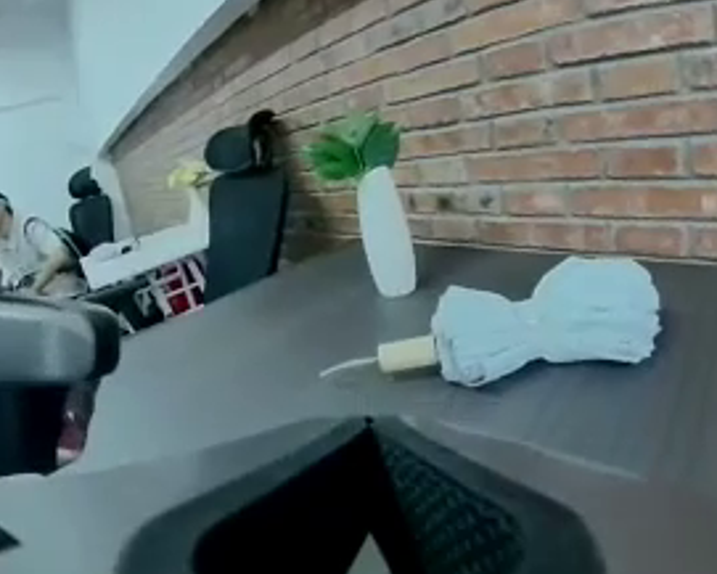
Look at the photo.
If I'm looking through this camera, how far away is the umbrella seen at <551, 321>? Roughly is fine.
That's 368 mm.
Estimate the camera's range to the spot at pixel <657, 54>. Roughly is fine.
The depth is 390 mm.
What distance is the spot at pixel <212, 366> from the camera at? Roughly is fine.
Estimated at 569 mm.
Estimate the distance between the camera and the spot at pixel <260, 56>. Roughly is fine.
The depth is 1040 mm.
